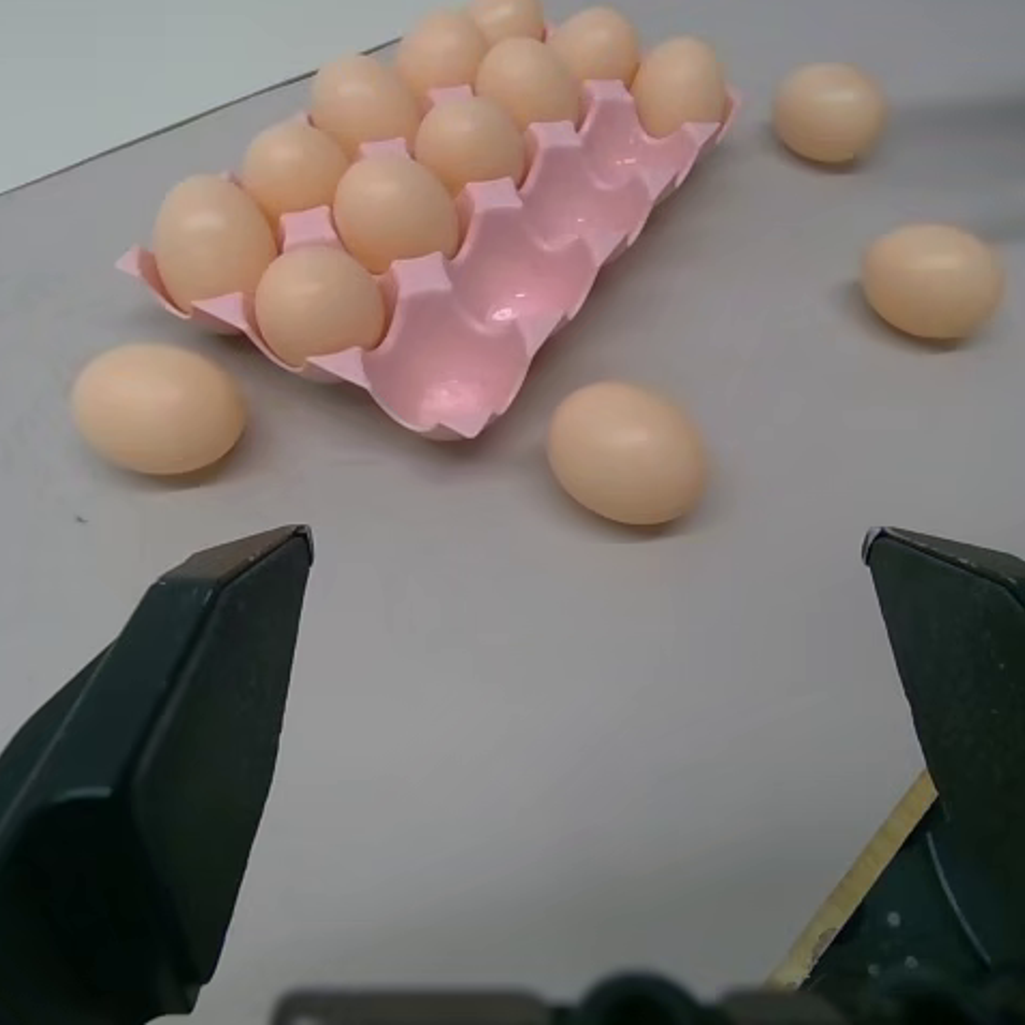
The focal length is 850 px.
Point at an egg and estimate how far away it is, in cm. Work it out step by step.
Pixel: (157, 411)
Edges: (71, 409), (243, 409)
Size in pixels = 243 - 71 = 172 px
Actual size ≈ 4.5 cm
Distance from the camera = focal length · actual size / size in pixels = 850 · 4.5 / 172 = 22.2 cm
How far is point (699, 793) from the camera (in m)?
0.198
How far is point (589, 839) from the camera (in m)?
0.190
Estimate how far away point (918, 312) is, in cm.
27.9
